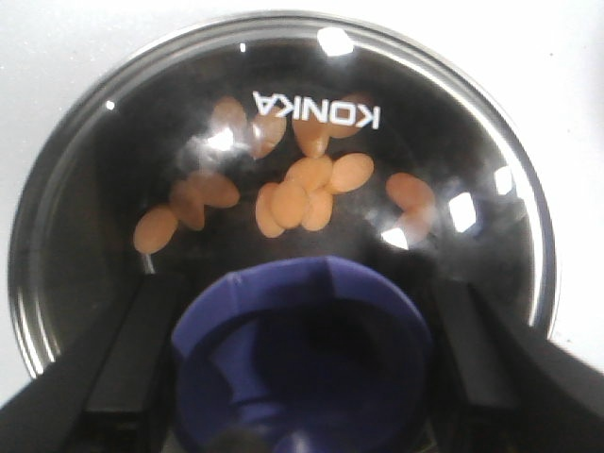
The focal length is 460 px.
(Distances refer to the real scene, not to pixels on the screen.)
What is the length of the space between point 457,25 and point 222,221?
144 mm

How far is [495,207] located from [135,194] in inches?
6.28

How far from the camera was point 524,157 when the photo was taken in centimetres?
18.9

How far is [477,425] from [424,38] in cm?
18.4

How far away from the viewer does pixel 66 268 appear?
0.16 meters

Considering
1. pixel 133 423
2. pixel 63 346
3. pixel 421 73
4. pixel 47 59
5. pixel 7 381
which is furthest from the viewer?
pixel 7 381

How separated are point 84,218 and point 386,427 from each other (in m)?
0.13

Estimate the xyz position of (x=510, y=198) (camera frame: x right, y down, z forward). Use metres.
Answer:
(0.087, -0.003, 0.196)

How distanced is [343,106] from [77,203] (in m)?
0.12

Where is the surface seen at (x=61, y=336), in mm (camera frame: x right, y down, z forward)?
(-78, 43, 152)

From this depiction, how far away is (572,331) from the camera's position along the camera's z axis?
0.25 metres

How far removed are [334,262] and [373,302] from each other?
1.1 centimetres

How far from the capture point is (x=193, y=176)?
0.720 feet

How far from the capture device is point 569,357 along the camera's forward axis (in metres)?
0.08

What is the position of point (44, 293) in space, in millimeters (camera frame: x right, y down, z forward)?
(-81, 28, 147)

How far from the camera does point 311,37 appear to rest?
0.19 m

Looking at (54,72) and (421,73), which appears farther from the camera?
(54,72)

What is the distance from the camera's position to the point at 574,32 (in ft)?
0.73

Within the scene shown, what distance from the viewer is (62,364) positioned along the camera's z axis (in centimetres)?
7.6

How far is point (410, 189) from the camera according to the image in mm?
226

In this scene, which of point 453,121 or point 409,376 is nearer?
point 409,376

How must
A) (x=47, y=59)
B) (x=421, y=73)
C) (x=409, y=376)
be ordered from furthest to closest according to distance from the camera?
(x=47, y=59) → (x=421, y=73) → (x=409, y=376)
